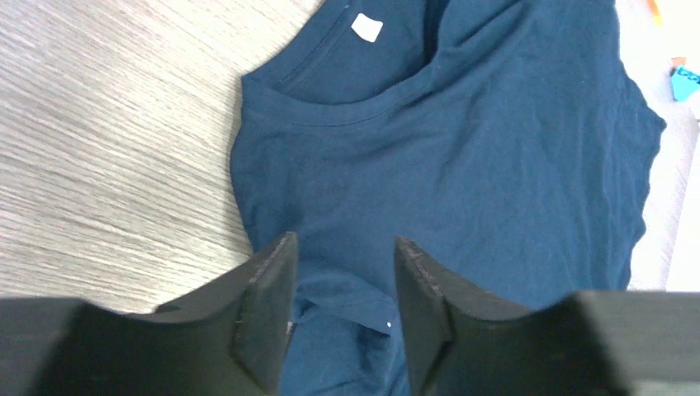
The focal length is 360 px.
fingertips to the white label seen at (366, 26) along approach axis ... 17 cm
